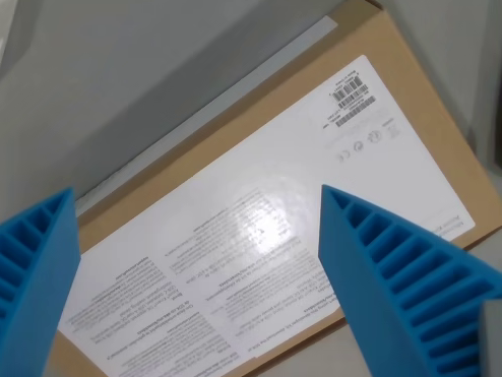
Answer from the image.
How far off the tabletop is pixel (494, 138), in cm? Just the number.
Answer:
0.0
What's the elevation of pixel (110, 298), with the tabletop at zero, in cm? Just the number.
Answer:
6.1
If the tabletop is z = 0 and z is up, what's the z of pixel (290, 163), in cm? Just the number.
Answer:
6.0
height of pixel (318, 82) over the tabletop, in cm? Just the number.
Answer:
5.9
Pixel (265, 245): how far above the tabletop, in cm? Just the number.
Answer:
6.1
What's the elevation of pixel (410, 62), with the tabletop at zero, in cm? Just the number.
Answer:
6.0
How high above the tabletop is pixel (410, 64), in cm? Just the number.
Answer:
6.0
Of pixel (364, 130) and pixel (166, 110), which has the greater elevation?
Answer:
pixel (364, 130)
